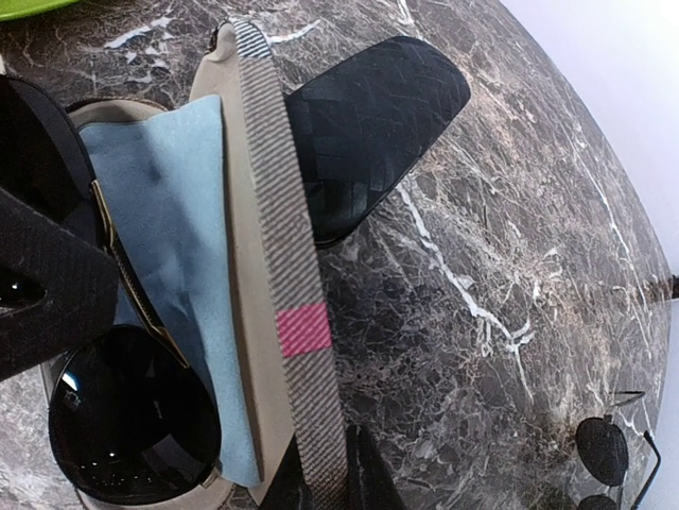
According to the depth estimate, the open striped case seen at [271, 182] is 7.2cm from the camera.
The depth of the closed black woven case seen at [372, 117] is 14.6cm.
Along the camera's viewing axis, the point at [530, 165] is 26.0cm out.
